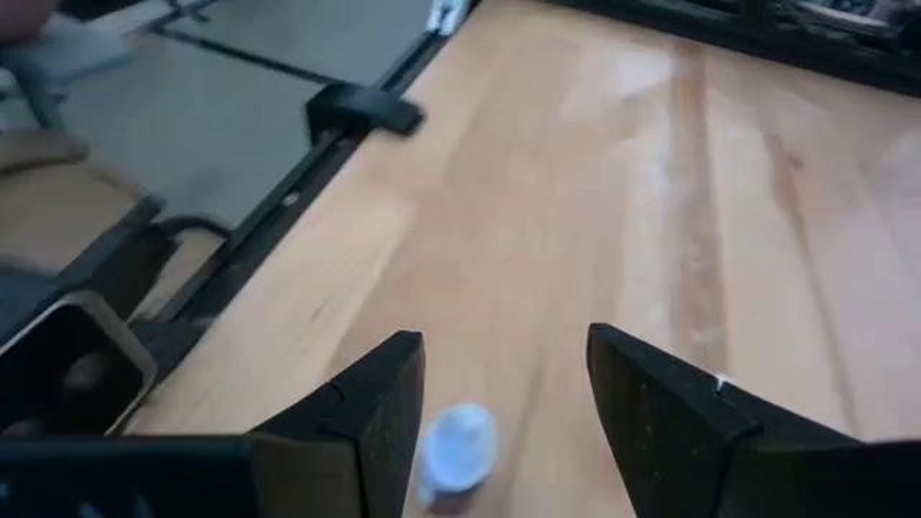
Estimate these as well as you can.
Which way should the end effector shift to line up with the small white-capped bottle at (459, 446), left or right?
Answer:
left
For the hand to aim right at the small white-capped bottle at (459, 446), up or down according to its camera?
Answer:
down
